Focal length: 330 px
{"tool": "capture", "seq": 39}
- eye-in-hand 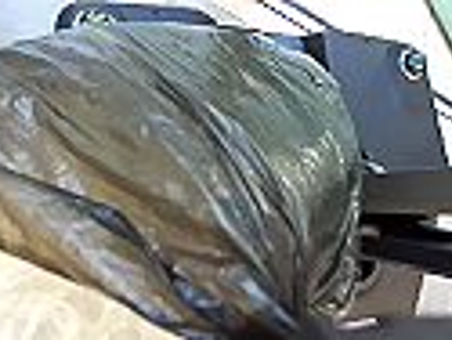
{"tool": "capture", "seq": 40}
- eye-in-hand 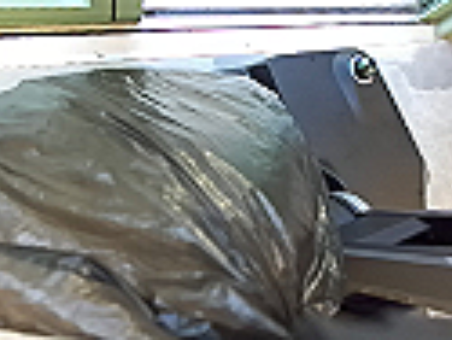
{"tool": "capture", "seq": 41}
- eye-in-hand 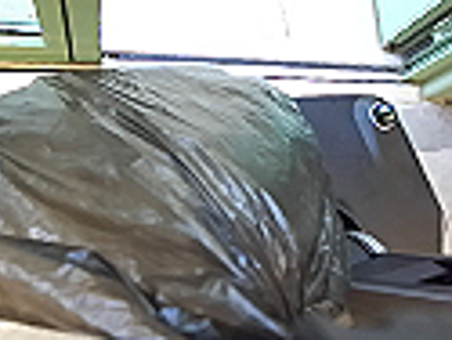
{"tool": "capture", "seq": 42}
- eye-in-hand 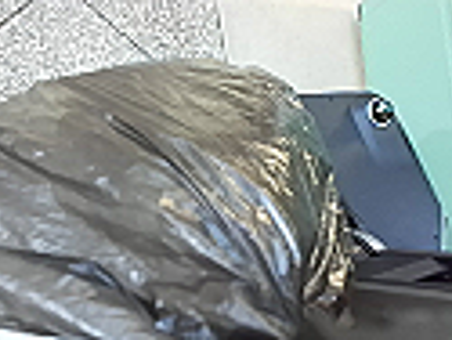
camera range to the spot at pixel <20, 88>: 69 cm
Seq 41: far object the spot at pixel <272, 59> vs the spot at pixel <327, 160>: the spot at pixel <272, 59>
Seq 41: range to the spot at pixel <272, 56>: 95 cm
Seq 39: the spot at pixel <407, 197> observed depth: 23 cm
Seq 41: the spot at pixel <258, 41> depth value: 96 cm
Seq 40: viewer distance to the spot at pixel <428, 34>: 120 cm
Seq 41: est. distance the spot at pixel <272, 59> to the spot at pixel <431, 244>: 61 cm
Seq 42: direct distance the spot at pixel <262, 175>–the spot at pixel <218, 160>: 2 cm
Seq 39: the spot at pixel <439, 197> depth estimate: 22 cm
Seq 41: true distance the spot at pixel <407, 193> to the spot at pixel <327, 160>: 17 cm
